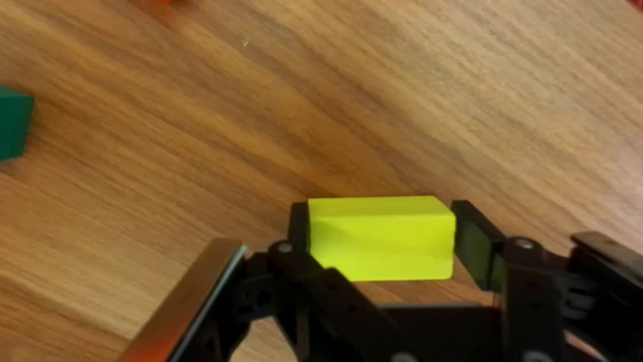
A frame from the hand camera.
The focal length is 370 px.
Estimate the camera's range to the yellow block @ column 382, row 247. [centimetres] 15 cm
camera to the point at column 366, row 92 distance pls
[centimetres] 16 cm
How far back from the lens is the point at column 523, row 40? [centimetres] 16 cm
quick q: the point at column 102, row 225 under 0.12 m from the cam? no
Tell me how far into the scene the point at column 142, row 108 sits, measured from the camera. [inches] 6 in
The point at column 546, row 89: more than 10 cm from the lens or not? yes
